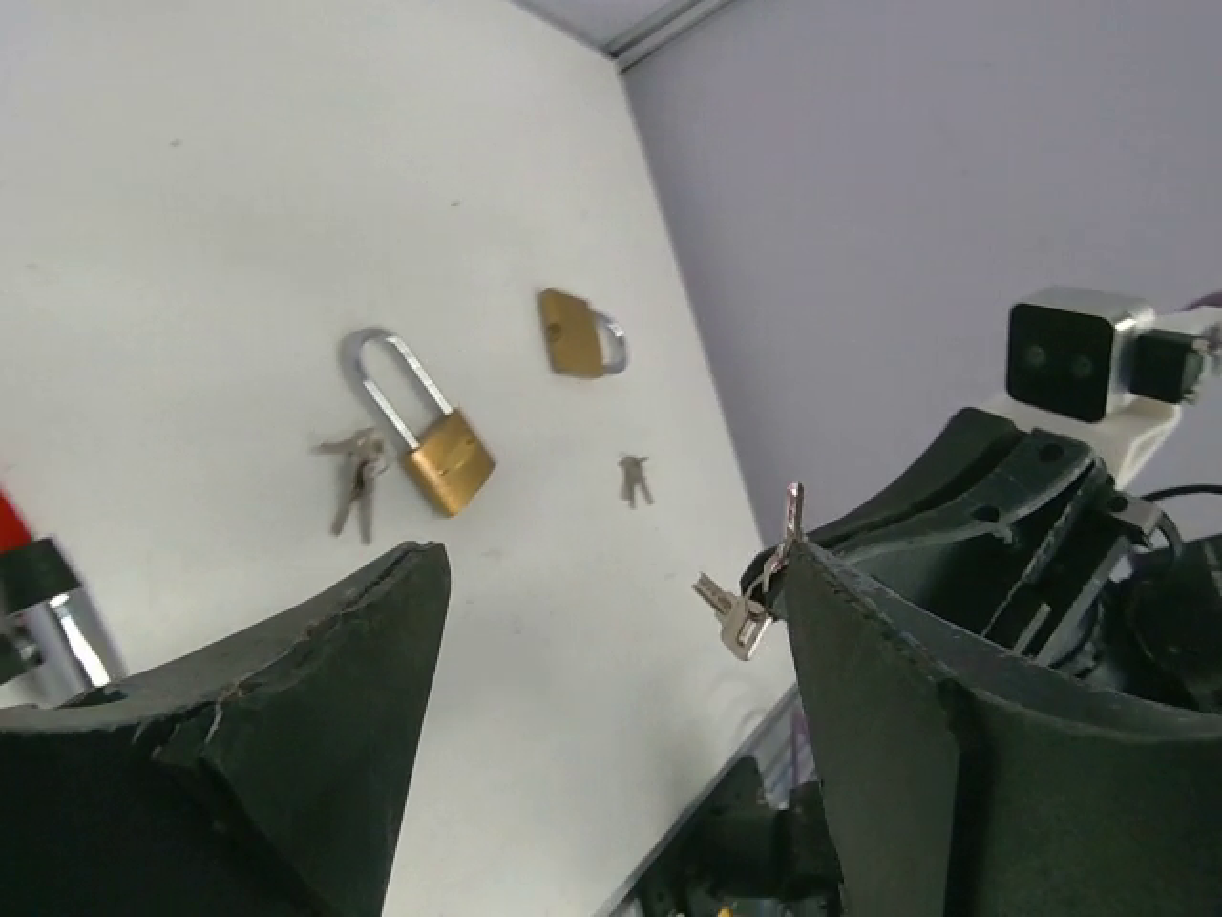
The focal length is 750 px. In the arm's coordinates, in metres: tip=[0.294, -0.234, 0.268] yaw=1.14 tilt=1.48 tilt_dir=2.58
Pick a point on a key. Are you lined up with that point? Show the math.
Key: pixel (745, 619)
Spot straight below the gripper: (76, 710)
Offset right in the picture ≈ 0.087 m
Offset up in the picture ≈ 0.015 m
Picture right, in the arm's axes = (cos(yaw), sin(yaw)) = (cos(1.14), sin(1.14)) = (0.418, 0.909)
Picture up, in the arm's axes = (-sin(yaw), cos(yaw)) = (-0.909, 0.418)
Move = offset right * picture right + offset up * picture up = 0.087 * (0.418, 0.909) + 0.015 * (-0.909, 0.418) = (0.023, 0.085) m
Target = tip + move = (0.294, -0.234) + (0.023, 0.085) = (0.317, -0.149) m
Length of the move = sqrt(0.023^2 + 0.085^2) = 0.088 m
Lined up (within 0.02 m)? 0.088 >= 0.02, so no
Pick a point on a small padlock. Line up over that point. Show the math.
Small padlock: pixel (447, 463)
Spot straight below the gripper: (76, 710)
Offset right in the picture ≈ 0.136 m
Offset up in the picture ≈ 0.166 m
Picture right, in the arm's axes = (cos(yaw), sin(yaw)) = (cos(1.14), sin(1.14)) = (0.418, 0.909)
Picture up, in the arm's axes = (-sin(yaw), cos(yaw)) = (-0.909, 0.418)
Move = offset right * picture right + offset up * picture up = 0.136 * (0.418, 0.909) + 0.166 * (-0.909, 0.418) = (-0.094, 0.193) m
Target = tip + move = (0.294, -0.234) + (-0.094, 0.193) = (0.200, -0.041) m
Length of the move = sqrt((-0.094)^2 + 0.193^2) = 0.215 m
Lined up before the move (within 0.02 m)? 0.215 >= 0.02, so no
